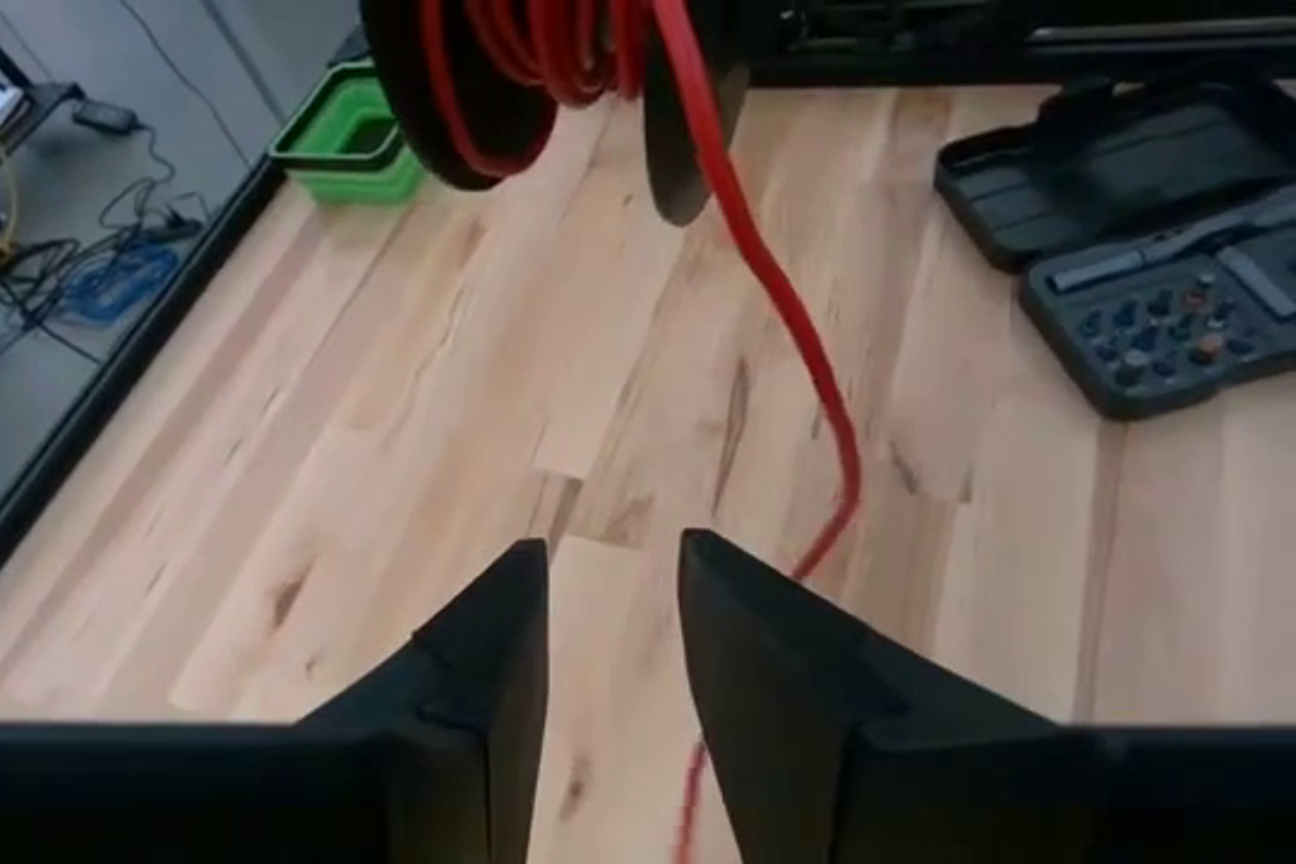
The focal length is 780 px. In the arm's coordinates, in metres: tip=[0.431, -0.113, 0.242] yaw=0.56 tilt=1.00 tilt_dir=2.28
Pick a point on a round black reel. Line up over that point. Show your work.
Round black reel: pixel (507, 109)
Going straight down, the gripper lands at: (712, 850)
Error right in the picture ≈ -0.006 m
Error up in the picture ≈ 0.053 m
Picture right, in the arm's axes = (cos(yaw), sin(yaw)) = (cos(0.56), sin(0.56)) = (0.847, 0.531)
Picture up, in the arm's axes = (-sin(yaw), cos(yaw)) = (-0.531, 0.847)
Move = error right * picture right + error up * picture up = -0.006 * (0.847, 0.531) + 0.053 * (-0.531, 0.847) = (-0.033, 0.042) m
New position = tip + move = (0.431, -0.113) + (-0.033, 0.042) = (0.398, -0.071) m
Distance to move = sqrt((-0.033)^2 + 0.042^2) = 0.053 m
Already lined up (within 0.02 m)? 0.053 >= 0.02, so no
